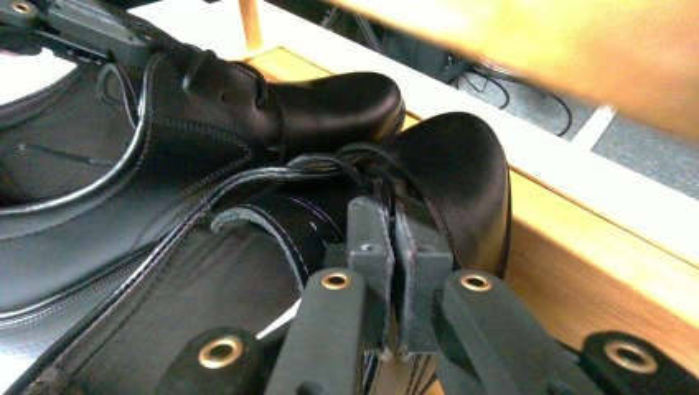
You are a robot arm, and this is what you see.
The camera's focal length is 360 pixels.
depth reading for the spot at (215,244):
134 millimetres.
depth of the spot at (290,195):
121 millimetres.
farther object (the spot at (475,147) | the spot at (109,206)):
The spot at (475,147).
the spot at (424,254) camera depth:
75 millimetres.
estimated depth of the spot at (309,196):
121 millimetres.
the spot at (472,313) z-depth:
61 millimetres.
